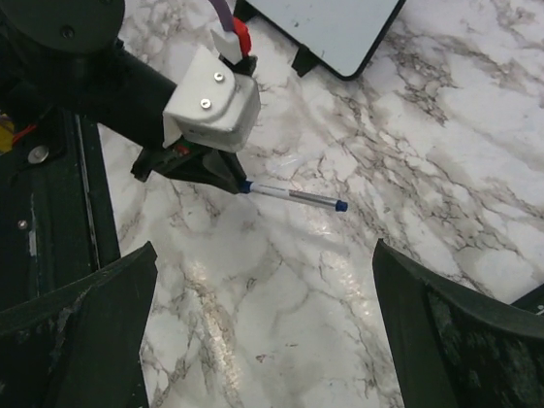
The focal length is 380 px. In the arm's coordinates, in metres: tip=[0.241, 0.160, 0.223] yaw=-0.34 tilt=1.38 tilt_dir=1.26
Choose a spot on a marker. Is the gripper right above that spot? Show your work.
Marker: at (290, 194)
Where the gripper would land: (315, 345)
Gap right in the picture ~ -0.013 m
Gap up in the picture ~ 0.131 m
Picture right, in the arm's axes = (cos(yaw), sin(yaw)) = (cos(-0.34), sin(-0.34)) = (0.943, -0.333)
Picture up, in the arm's axes = (-sin(yaw), cos(yaw)) = (0.333, 0.943)
Move = gap right * picture right + gap up * picture up = -0.013 * (0.943, -0.333) + 0.131 * (0.333, 0.943) = (0.031, 0.128) m
New position = tip + move = (0.241, 0.160) + (0.031, 0.128) = (0.272, 0.288) m
Length of the move = sqrt(0.031**2 + 0.128**2) = 0.132 m
Lined up (within 0.02 m)? 0.132 >= 0.02, so no
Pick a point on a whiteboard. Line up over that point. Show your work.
Whiteboard: at (337, 14)
Where the gripper would land: (315, 345)
Gap right in the picture ~ 0.052 m
Gap up in the picture ~ 0.344 m
Picture right, in the arm's axes = (cos(yaw), sin(yaw)) = (cos(-0.34), sin(-0.34)) = (0.943, -0.333)
Picture up, in the arm's axes = (-sin(yaw), cos(yaw)) = (0.333, 0.943)
Move = gap right * picture right + gap up * picture up = 0.052 * (0.943, -0.333) + 0.344 * (0.333, 0.943) = (0.164, 0.307) m
New position = tip + move = (0.241, 0.160) + (0.164, 0.307) = (0.405, 0.467) m
Length of the move = sqrt(0.164**2 + 0.307**2) = 0.348 m
Lined up before the move (within 0.02 m)? 0.348 >= 0.02, so no
